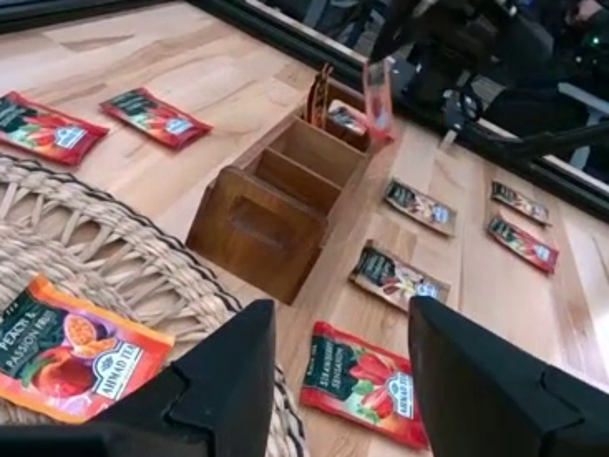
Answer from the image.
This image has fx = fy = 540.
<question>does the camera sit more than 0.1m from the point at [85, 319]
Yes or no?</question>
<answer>Yes.</answer>
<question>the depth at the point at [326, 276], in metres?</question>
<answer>~0.376m.</answer>
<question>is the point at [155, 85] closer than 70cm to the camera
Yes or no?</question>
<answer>Yes.</answer>
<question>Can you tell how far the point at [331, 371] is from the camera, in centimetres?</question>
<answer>~30.2cm.</answer>
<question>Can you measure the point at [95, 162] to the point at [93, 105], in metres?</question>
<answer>~0.083m.</answer>
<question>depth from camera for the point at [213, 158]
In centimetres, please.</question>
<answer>~44.0cm.</answer>
